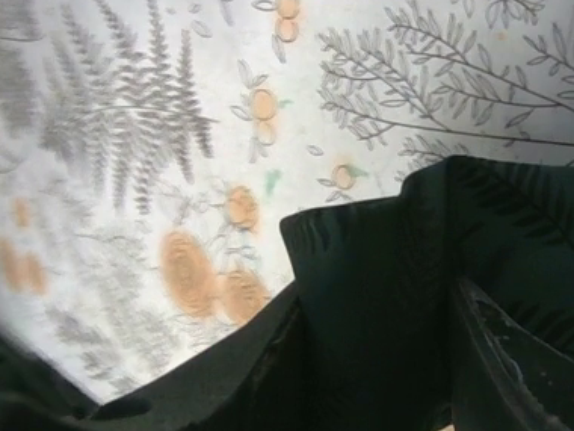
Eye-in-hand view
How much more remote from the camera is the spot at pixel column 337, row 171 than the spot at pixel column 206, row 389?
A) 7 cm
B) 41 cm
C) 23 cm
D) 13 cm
D
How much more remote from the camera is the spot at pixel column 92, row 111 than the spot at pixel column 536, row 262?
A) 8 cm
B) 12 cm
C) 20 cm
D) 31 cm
C
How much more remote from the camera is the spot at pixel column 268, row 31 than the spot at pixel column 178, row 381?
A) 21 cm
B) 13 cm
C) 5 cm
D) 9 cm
B
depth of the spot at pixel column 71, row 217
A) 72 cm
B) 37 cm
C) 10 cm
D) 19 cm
B
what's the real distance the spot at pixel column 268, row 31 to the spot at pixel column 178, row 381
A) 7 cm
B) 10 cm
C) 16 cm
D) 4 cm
C
